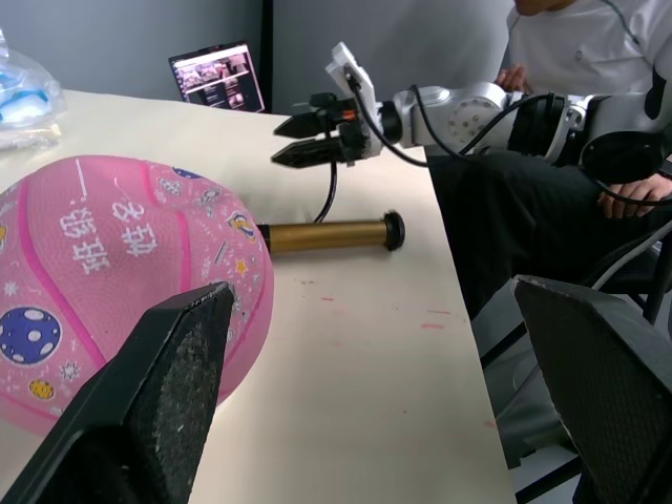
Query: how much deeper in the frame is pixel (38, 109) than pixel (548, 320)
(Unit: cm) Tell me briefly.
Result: About 51 centimeters.
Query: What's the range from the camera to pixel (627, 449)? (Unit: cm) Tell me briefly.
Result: Roughly 6 centimeters.
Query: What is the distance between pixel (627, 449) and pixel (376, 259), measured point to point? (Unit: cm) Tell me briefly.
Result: Roughly 38 centimeters.
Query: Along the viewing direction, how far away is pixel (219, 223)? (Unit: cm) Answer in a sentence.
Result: I'd estimate 21 centimeters.
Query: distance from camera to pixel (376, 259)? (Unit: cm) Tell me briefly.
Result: Roughly 44 centimeters from the viewpoint.
